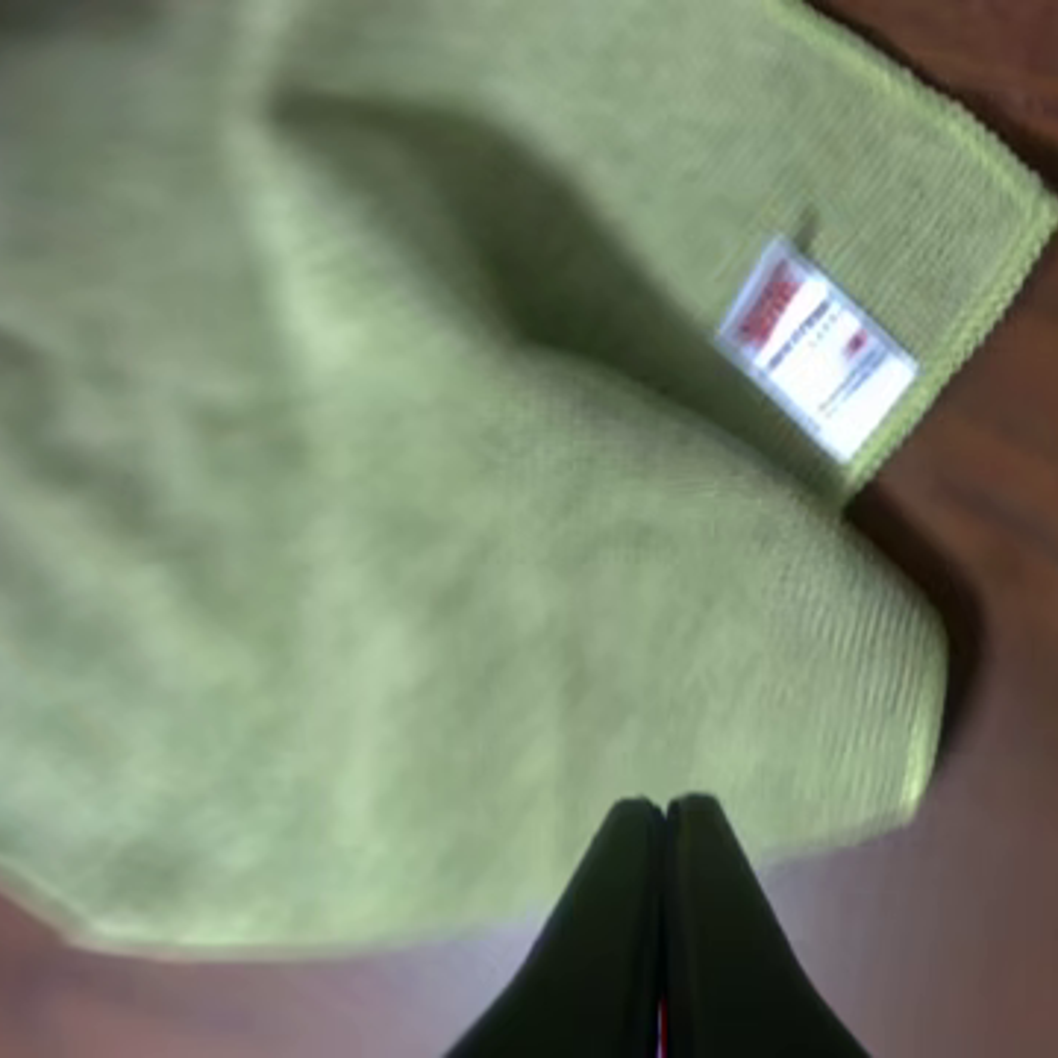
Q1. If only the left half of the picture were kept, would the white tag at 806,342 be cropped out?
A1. yes

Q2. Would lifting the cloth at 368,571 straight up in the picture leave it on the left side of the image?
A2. yes

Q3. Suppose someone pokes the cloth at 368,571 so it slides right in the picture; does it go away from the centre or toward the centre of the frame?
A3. toward the centre

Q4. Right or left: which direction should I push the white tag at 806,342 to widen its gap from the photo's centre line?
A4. right

